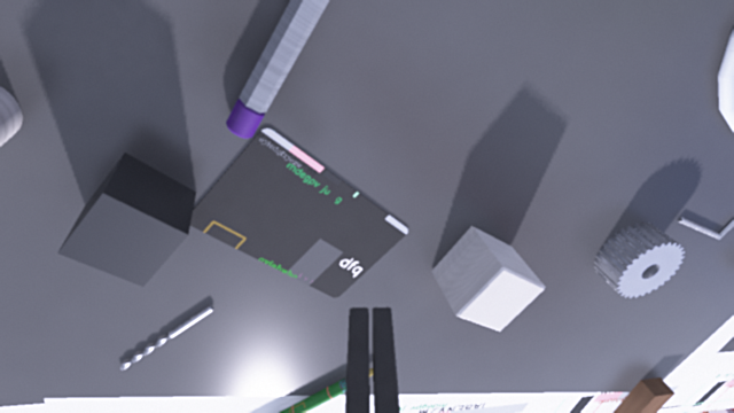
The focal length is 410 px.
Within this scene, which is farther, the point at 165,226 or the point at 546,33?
the point at 546,33

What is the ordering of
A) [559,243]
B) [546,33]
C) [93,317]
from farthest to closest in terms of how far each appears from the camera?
[559,243]
[93,317]
[546,33]

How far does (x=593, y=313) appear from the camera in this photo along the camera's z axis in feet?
0.927

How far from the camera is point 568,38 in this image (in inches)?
6.42

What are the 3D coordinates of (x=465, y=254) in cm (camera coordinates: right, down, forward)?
(4.9, 2.4, 20.3)

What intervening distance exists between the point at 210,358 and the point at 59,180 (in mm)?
117

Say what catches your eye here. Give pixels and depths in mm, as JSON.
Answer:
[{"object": "pen", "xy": [319, 397], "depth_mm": 249}, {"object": "card", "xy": [296, 216], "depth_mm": 178}, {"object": "gear", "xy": [635, 256], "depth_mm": 226}, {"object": "hex key", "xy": [707, 231], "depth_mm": 256}, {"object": "block", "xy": [486, 280], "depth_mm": 186}]

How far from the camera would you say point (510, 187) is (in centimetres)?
20.0

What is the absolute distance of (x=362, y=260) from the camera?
7.94 inches

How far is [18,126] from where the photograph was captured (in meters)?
0.131

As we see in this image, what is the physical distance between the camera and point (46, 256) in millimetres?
161

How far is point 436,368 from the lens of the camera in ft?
0.896

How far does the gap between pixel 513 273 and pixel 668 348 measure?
0.259 meters

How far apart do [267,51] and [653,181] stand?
212mm

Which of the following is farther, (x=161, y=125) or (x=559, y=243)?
(x=559, y=243)

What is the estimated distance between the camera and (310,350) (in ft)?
0.758

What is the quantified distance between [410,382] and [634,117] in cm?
20.5

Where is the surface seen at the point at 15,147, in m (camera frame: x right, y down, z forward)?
(-0.118, -0.020, 0.136)
